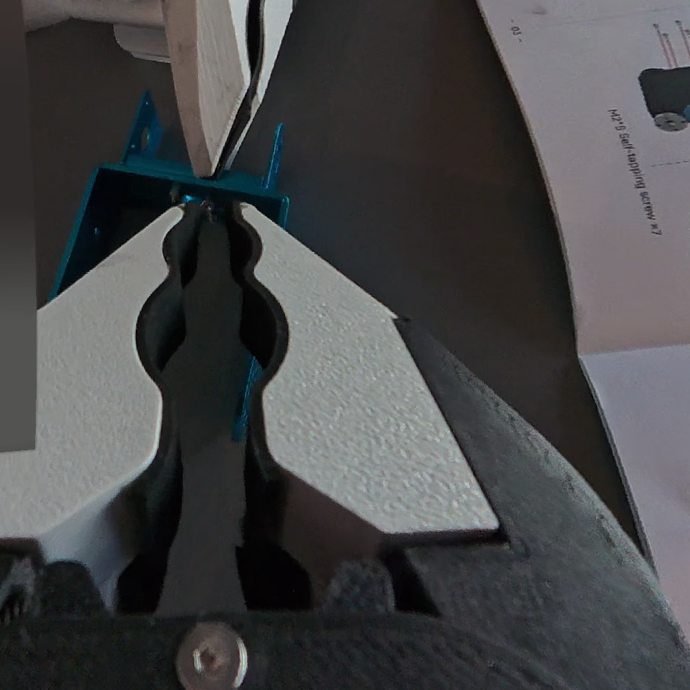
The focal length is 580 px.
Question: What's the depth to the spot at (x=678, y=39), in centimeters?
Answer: 19.0cm

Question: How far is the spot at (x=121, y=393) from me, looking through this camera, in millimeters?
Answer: 79mm

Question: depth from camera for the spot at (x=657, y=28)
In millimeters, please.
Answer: 191mm

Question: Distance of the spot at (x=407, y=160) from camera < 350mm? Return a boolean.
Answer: true

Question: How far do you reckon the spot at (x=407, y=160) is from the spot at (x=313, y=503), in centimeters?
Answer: 13.6cm

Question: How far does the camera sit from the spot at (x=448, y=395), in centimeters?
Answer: 8.8cm

